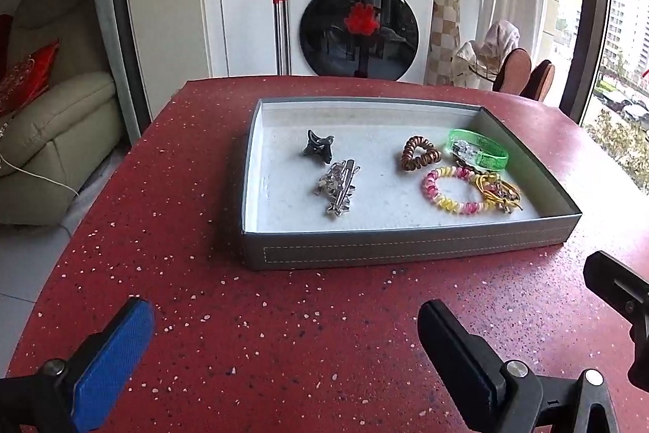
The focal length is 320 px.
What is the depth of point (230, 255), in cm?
22.7
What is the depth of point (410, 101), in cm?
34.7
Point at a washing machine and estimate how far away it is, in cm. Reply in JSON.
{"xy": [359, 7], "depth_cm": 103.0}
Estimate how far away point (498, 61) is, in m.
0.866
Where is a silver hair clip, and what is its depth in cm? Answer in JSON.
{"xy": [336, 183], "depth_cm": 26.7}
